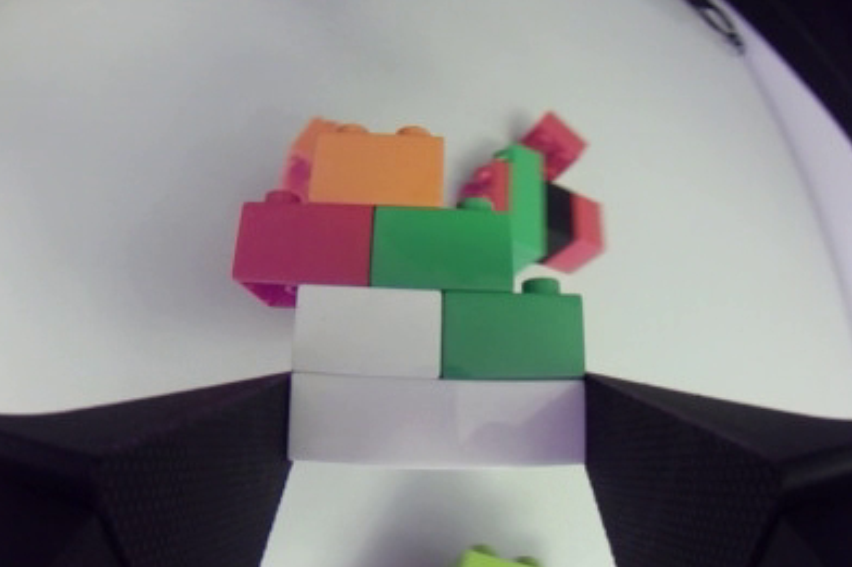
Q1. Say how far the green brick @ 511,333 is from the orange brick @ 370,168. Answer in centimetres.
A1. 5.2

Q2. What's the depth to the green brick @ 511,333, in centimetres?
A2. 11.3

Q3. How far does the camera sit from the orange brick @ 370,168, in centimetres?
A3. 12.0

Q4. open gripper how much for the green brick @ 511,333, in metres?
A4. 0.019

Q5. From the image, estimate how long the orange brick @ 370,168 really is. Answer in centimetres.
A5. 3.3

